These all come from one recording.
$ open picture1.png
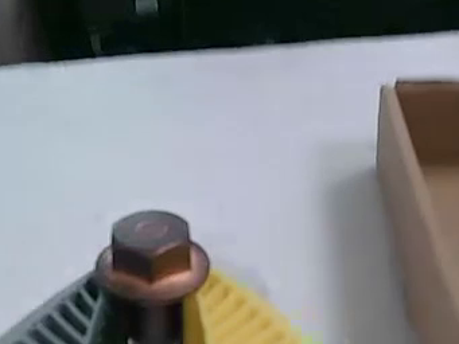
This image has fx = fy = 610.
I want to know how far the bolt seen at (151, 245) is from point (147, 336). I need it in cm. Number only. 1.9
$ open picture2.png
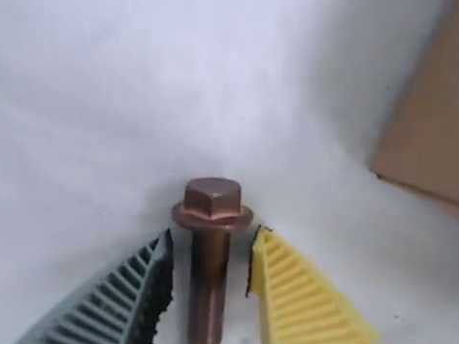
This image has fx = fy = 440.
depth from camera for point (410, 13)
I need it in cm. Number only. 12.9
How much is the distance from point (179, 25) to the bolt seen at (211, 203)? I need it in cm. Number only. 5.1
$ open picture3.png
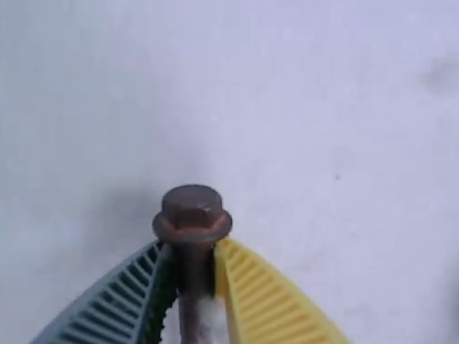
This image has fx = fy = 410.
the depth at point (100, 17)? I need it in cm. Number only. 14.9
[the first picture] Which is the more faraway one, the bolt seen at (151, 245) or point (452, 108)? point (452, 108)
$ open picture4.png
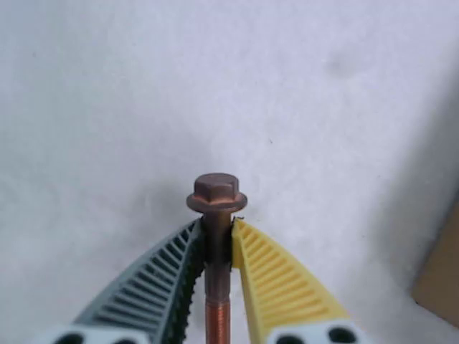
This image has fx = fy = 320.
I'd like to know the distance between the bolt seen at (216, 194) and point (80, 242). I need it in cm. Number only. 7.1
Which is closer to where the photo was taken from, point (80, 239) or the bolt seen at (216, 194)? bolt seen at (216, 194)
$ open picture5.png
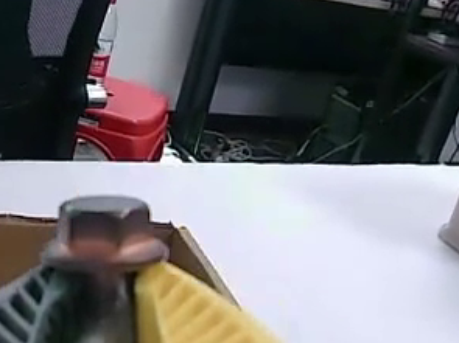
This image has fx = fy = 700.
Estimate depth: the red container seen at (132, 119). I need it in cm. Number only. 160.9
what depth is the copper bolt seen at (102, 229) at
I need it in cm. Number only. 11.9
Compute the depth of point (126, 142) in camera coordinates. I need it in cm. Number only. 162.0
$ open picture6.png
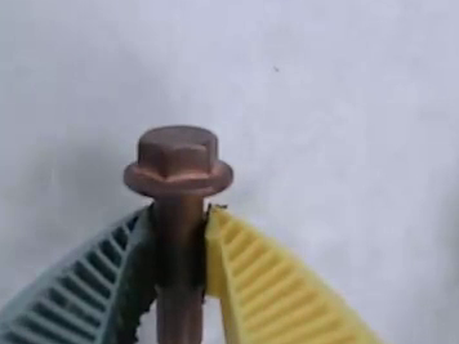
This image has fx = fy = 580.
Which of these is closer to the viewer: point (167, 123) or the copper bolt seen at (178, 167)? copper bolt seen at (178, 167)
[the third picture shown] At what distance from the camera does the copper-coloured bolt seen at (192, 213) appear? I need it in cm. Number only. 11.0
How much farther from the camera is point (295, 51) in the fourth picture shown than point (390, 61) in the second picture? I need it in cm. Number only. 2.6
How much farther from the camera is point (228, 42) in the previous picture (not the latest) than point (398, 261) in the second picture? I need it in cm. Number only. 217.5
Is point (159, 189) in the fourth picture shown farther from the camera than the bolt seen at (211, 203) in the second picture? Yes.
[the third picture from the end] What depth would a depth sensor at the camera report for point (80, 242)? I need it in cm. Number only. 14.3
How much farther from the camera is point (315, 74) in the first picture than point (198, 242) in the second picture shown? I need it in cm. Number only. 27.8
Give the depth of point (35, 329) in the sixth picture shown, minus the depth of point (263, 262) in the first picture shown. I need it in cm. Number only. -17.0
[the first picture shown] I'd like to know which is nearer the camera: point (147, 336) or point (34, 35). point (147, 336)
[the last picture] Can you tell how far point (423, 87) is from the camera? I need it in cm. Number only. 15.7
